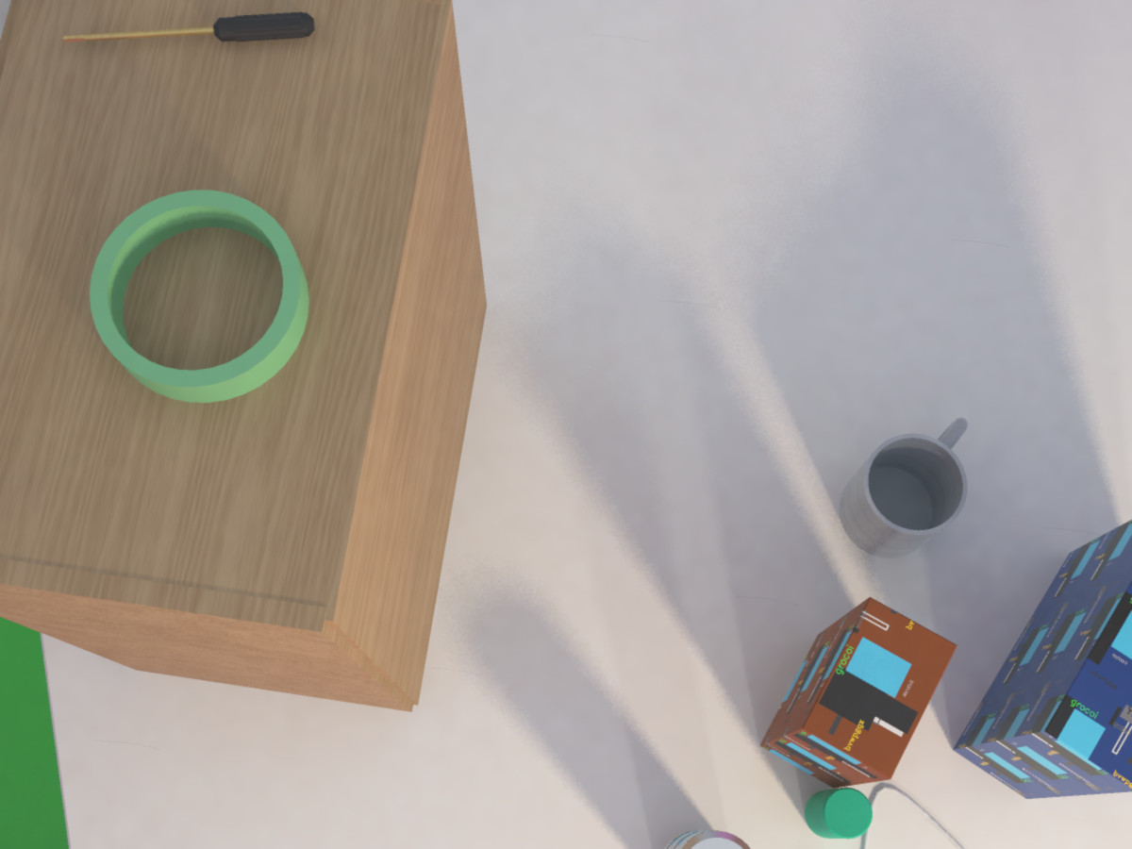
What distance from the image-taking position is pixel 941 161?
1168mm

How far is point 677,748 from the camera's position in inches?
41.19

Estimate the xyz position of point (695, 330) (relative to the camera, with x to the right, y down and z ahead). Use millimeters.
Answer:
(98, -71, 1128)

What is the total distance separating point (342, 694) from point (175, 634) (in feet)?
0.845

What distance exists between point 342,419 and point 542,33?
2.049ft

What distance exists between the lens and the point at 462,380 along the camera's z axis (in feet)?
3.385

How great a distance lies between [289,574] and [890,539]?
0.517 metres

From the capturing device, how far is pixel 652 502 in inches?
43.02

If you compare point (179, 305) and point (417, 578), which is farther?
point (417, 578)

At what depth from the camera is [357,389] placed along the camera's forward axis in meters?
0.661

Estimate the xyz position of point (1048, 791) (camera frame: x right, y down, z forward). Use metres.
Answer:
(0.317, 0.241, 0.979)

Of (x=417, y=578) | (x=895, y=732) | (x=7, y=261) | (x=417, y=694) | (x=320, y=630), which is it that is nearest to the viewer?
(x=320, y=630)

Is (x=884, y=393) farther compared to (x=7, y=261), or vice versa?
(x=884, y=393)

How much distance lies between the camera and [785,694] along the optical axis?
1057 millimetres

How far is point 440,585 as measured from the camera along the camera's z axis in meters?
1.075

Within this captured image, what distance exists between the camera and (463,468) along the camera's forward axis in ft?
3.601

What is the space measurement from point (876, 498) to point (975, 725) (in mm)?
175

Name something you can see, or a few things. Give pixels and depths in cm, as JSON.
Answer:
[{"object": "mug", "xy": [905, 492], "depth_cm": 109.3}, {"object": "box", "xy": [858, 696], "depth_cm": 87.9}]
